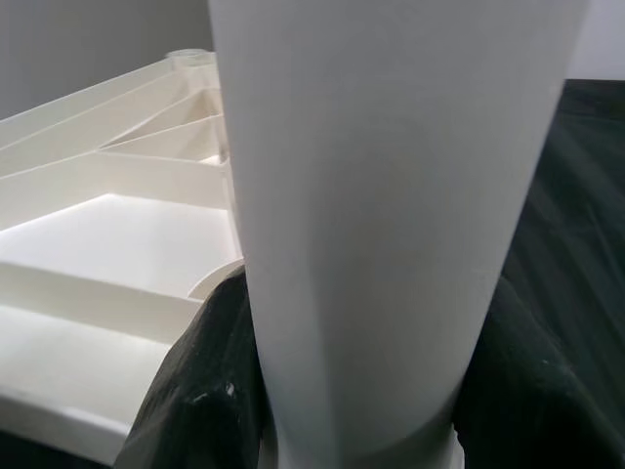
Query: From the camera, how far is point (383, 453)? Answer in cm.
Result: 6.3 cm
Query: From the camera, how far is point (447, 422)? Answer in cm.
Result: 6.5 cm
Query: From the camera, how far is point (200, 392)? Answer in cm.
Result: 5.4 cm
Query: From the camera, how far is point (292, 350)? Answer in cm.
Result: 5.7 cm
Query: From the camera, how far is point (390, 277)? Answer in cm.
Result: 5.1 cm
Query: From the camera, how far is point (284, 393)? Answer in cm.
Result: 6.1 cm
